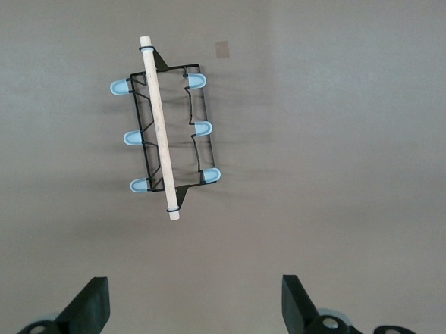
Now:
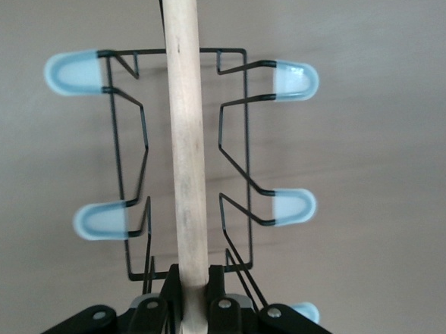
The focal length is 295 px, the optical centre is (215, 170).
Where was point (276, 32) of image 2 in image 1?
[277, 53]
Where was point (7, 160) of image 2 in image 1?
[97, 108]
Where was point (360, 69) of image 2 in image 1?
[325, 82]
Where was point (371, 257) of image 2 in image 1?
[322, 205]
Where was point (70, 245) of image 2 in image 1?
[126, 171]
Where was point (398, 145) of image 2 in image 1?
[344, 132]
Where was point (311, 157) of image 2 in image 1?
[290, 132]
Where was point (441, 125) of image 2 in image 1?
[370, 123]
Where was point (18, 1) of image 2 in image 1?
[127, 13]
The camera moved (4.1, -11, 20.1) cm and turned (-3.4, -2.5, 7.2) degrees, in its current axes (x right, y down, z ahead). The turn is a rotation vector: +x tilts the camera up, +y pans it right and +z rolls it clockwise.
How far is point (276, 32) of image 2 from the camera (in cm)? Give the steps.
In image 1: (277, 53)
Lens distortion: small
Corrected for the turn = (277, 53) rotated by (3.4, 2.5, -7.2) degrees = (275, 23)
Shift in y = 23 - 32 = -9 px, too small to triangulate
Depth by eye ~ 32.5 cm
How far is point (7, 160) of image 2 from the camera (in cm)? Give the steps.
In image 1: (97, 108)
Lens distortion: small
Corrected for the turn = (97, 108) rotated by (3.4, 2.5, -7.2) degrees = (102, 105)
Shift in x = 102 - 7 = 95 px
Pixels from centre = 102 - 215 = -113 px
Depth = (focal length * move right - pixels from centre * move ahead) / shift = (295 * 4.1 - (-113) * 20.1) / 95 = (1209.5 - (-2271.3)) / 95 = 3480.8 / 95 = 36.6 cm
